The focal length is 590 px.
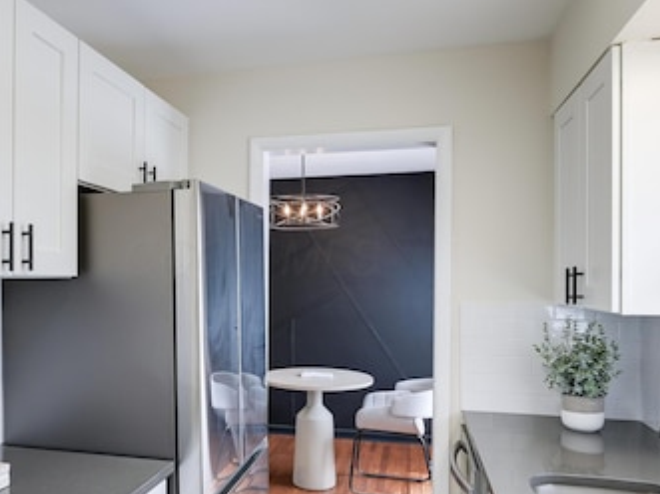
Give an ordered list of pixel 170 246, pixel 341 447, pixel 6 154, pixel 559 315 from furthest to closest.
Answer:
pixel 341 447
pixel 559 315
pixel 170 246
pixel 6 154

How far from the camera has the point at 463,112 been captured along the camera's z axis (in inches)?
106

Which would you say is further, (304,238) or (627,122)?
(304,238)

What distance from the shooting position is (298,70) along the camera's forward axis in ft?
9.15

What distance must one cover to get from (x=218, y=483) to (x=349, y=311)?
11.8 feet

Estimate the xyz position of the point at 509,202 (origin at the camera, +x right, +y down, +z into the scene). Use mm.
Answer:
(745, -188, 2660)

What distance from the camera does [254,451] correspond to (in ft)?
7.70

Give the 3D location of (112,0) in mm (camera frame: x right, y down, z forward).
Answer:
(-788, -887, 2076)

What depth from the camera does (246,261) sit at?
7.65ft

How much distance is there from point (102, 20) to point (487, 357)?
209 centimetres

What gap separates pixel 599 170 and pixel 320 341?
3845 millimetres

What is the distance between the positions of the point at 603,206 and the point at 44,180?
167 centimetres

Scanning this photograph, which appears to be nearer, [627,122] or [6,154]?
[6,154]

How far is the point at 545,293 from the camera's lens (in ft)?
8.61

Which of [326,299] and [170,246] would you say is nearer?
[170,246]

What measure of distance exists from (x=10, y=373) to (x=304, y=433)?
2.57 m

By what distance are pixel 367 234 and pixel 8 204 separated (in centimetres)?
420

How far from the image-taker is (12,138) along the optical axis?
1519mm

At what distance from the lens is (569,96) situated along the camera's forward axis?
2314mm

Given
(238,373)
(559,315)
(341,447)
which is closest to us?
(238,373)

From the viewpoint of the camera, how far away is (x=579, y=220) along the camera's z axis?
7.15ft

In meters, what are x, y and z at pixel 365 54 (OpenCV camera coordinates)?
(0.15, -0.86, 2.71)

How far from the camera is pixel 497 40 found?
2633mm
